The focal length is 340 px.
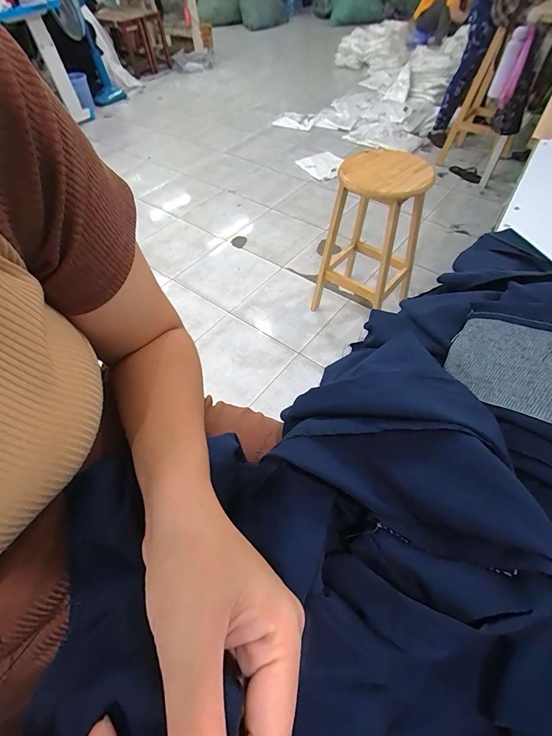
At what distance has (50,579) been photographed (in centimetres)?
23.1

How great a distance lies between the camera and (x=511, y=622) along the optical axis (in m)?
0.175

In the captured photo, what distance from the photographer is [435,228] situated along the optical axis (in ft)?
6.007

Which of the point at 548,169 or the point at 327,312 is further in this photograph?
the point at 327,312

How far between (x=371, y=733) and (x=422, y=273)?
5.401 ft

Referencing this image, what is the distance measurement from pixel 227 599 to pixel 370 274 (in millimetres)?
1555

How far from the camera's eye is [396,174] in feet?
3.238

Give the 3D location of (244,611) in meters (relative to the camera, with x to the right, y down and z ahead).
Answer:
(-0.013, 0.106, 0.147)

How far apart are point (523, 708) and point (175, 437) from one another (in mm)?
287

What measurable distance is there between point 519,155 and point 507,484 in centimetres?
267.6

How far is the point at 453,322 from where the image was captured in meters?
0.374

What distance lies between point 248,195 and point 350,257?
0.881 metres

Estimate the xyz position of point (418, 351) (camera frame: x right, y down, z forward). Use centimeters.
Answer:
(13.2, -1.5, 31.4)

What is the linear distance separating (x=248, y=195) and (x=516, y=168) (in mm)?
1533

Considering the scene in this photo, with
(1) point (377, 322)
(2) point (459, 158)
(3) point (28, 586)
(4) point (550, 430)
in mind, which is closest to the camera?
(3) point (28, 586)

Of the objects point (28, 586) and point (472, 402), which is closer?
point (28, 586)

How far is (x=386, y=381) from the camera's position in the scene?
294mm

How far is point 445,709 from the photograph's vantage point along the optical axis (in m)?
0.234

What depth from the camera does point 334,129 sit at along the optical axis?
225.5 cm

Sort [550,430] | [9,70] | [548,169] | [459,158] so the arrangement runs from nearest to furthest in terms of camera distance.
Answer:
[9,70] → [550,430] → [548,169] → [459,158]

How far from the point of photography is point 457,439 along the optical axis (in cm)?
24.5

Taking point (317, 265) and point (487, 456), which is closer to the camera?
point (487, 456)

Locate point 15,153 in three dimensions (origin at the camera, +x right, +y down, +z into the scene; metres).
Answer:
(-0.118, -0.097, 0.153)
